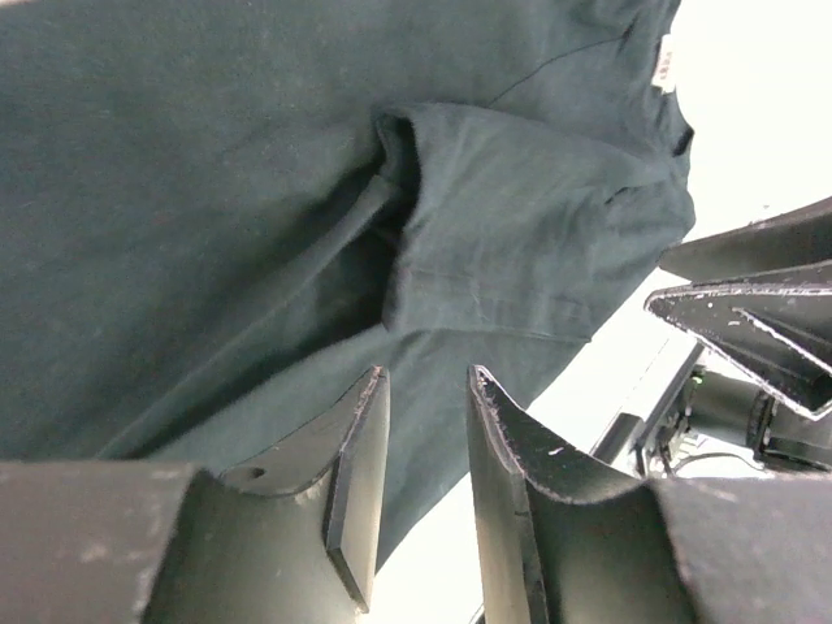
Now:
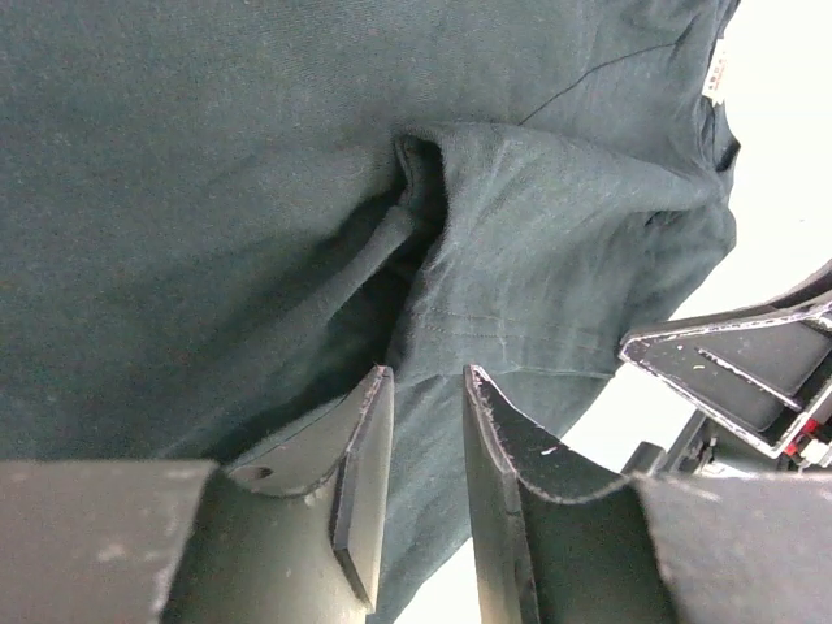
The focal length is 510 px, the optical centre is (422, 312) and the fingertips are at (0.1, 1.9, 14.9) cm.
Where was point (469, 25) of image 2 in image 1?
[434, 23]
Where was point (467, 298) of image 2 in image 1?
[443, 259]
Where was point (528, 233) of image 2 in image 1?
[496, 203]
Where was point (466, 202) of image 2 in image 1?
[436, 172]
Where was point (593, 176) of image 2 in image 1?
[550, 151]
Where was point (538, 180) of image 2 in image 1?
[501, 154]
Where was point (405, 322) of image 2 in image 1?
[389, 276]
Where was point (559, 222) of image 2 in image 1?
[524, 195]
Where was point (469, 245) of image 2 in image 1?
[442, 211]
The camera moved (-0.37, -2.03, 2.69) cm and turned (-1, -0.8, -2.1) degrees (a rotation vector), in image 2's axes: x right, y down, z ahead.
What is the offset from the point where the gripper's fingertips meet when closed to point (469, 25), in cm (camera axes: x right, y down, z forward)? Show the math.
Match in image 1: (434, 23)
Lens distortion: small
Corrected for the turn = (434, 23) rotated by (1, 0.8, 2.1) degrees = (452, 12)
Disparity in x = 452 − 469 = -17 px
Pixels from centre = 452 − 422 = 30 px
Depth = (focal length × move right − pixels from centre × move ahead) ÷ disparity = (510 × (-0.37) − 30 × 2.69) ÷ (-17) = (-188.7 − 80.7) ÷ (-17) = -269.4 ÷ (-17) = 15.8 cm
Right of the camera ≈ 1.5 cm
Down from the camera ≈ -9.0 cm
From the fingertips = (right, down, depth) − fingertips = (1.5, -9.0, 15.8) − (0.1, 1.9, 14.9) = (1.4, -10.9, 0.9) cm
If I closed now, would that point be between the fingertips? no
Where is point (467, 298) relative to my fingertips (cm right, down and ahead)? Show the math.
Match in image 1: (443, 259)
Lens distortion: small
Corrected for the turn = (443, 259) rotated by (1, 0.8, 2.1) degrees = (452, 251)
Disparity in y = 251 − 298 = -47 px
Pixels from centre = 251 − 312 = -61 px
Depth = (focal length × move down − pixels from centre × move ahead) ÷ disparity = (510 × (-2.03) − (-61) × 2.69) ÷ (-47) = (-1035.3 − (-164.09)) ÷ (-47) = -871.21 ÷ (-47) = 18.5 cm
Right of the camera = (x − centre x) × depth ÷ focal length = (467 − 422) × 18.5 ÷ 510 = 1.6 cm
Down from the camera = (y − centre y) × depth ÷ focal length = (298 − 312) × 18.5 ÷ 510 = -0.5 cm
From the fingertips = (right, down, depth) − fingertips = (1.6, -0.5, 18.5) − (0.1, 1.9, 14.9) = (1.5, -2.4, 3.6) cm
If I closed now, would that point be between the fingertips? no
